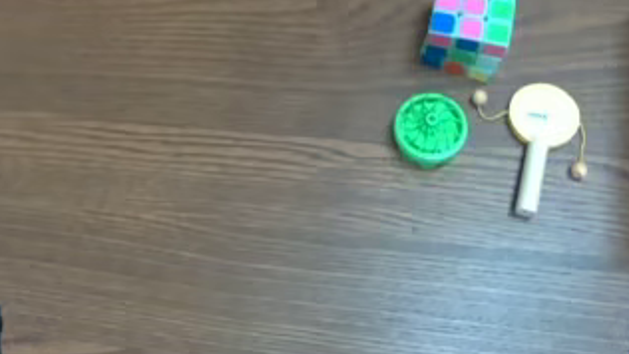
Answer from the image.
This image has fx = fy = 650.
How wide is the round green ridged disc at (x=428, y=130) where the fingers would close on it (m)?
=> Just about 0.051 m.
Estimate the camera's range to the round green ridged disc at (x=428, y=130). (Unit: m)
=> It's 0.460 m away.
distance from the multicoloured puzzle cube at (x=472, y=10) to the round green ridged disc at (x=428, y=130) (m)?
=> Straight line: 0.090 m.
